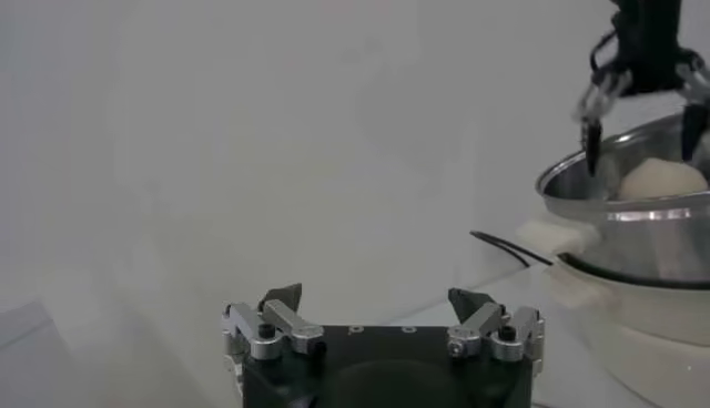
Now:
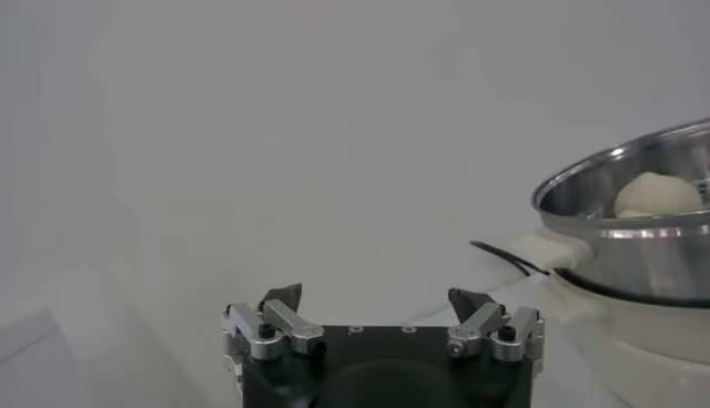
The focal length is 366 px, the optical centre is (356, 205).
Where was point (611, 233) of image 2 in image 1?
[618, 216]
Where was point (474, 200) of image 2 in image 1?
[476, 190]
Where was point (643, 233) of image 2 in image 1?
[651, 215]
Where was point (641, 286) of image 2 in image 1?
[648, 269]
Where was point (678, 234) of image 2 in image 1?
[686, 215]
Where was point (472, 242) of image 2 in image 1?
[472, 232]
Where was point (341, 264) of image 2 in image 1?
[342, 255]
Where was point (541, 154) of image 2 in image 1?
[544, 144]
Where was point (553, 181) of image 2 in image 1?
[556, 168]
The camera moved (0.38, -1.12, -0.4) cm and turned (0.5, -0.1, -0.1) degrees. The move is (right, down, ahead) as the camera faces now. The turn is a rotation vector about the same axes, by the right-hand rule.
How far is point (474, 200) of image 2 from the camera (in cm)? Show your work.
In image 1: (476, 190)
Lens distortion: small
With the camera's turn undone = (476, 190) rotated by (-0.5, 0.1, 0.1) degrees = (477, 193)
Disparity in y = 193 - 200 = -7 px, too small to triangulate
Depth ≈ 67.5 cm
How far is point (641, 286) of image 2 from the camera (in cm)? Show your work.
In image 1: (648, 269)
Lens distortion: small
With the camera's turn undone = (648, 269) rotated by (-0.5, 0.1, 0.1) degrees = (649, 273)
Disparity in y = 273 - 286 = -13 px
Pixels from centre = 273 - 205 = 68 px
Depth = (focal length · move down - pixels from centre · move ahead) / disparity = (366 · (-1.12) - 68 · (-0.4)) / (-13) = (-409.92 - (-27.2)) / (-13) = -382.72 / (-13) = 29.4 cm
